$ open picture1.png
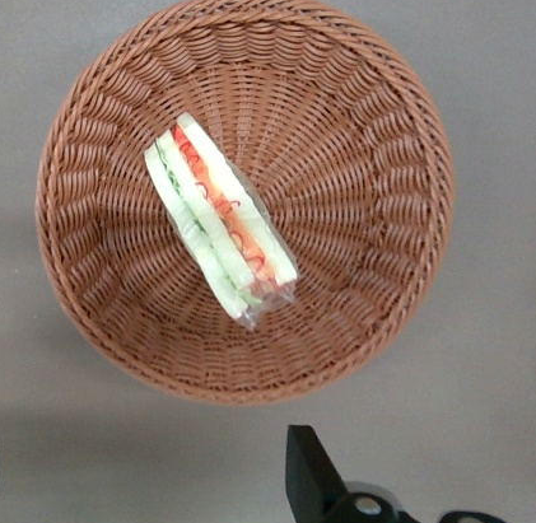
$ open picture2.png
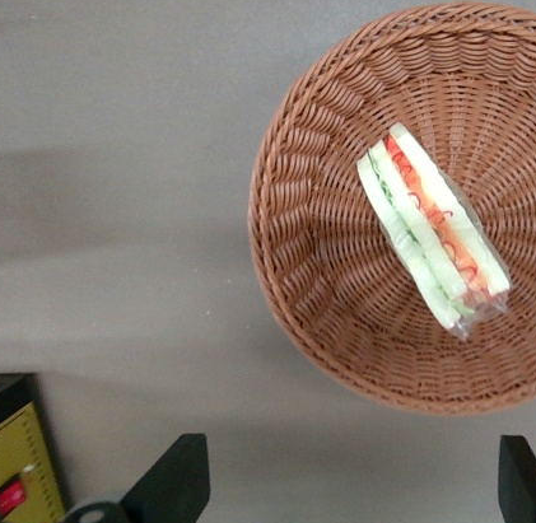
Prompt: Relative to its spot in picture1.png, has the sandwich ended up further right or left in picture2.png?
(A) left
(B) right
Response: B

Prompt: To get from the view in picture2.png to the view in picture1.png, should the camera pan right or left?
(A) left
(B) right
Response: B

